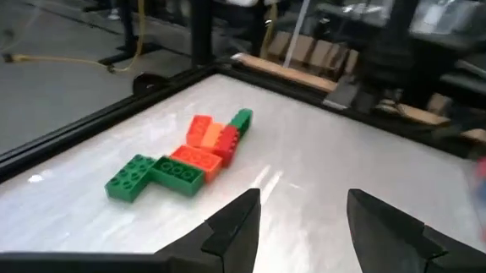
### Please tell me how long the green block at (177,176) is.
approx. 6.9 centimetres

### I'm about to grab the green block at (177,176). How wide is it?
approx. 3.6 centimetres

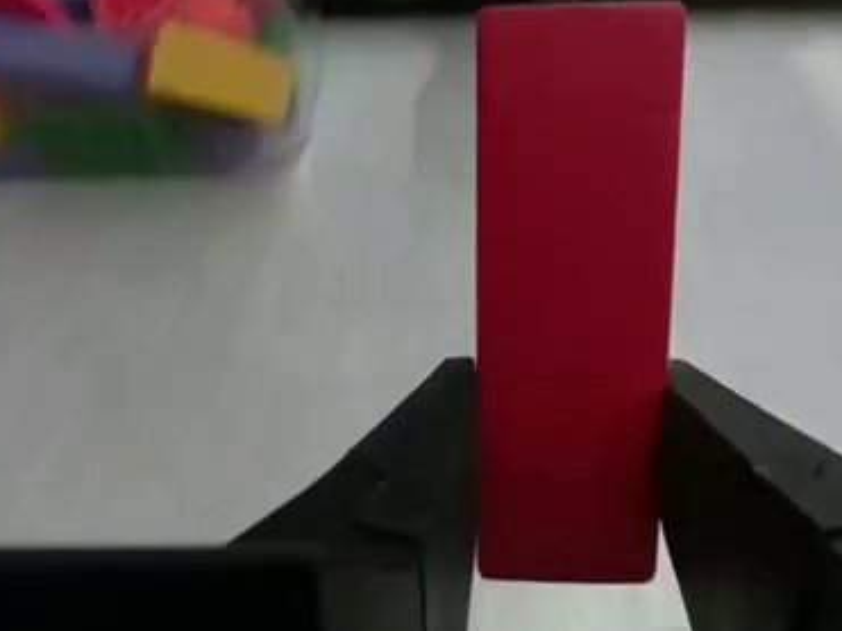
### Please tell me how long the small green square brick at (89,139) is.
approx. 7.4 centimetres

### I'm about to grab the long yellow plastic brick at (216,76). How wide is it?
approx. 3.4 centimetres

